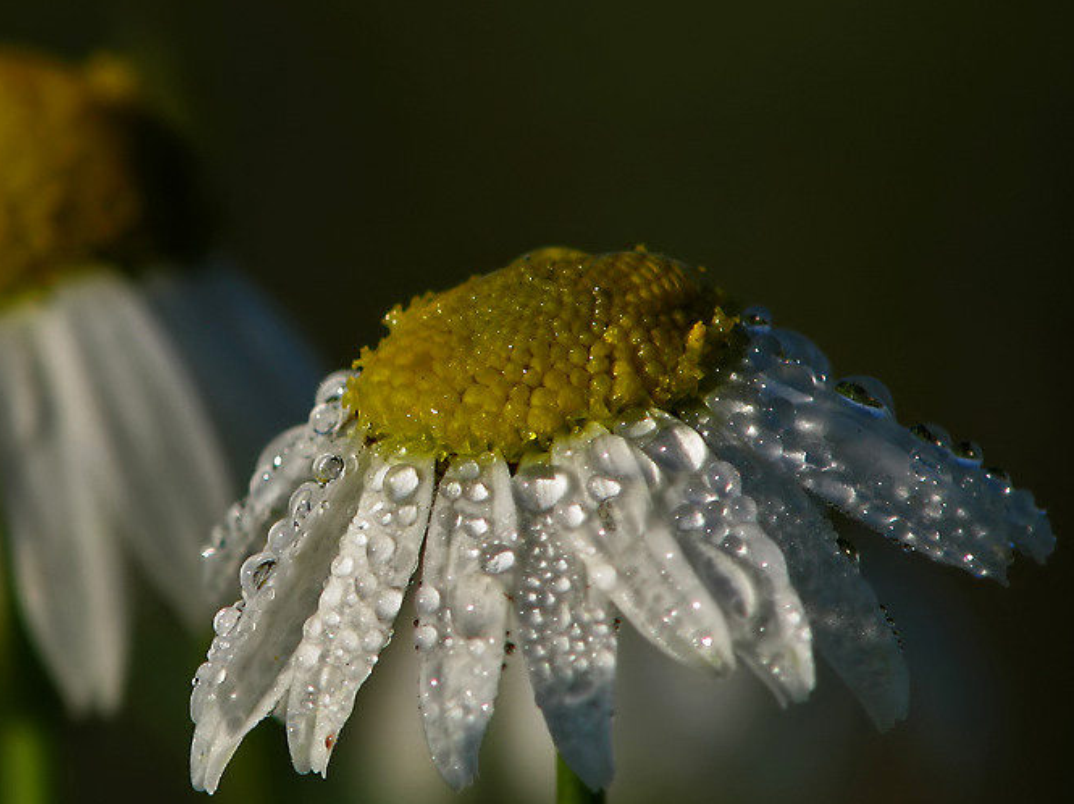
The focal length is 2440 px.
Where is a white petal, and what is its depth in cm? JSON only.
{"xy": [57, 504], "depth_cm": 6.6}
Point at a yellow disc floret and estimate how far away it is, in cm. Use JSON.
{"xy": [538, 352], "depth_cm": 4.9}
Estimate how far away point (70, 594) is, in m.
0.064
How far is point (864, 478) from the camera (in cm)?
4.8
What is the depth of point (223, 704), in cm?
4.8
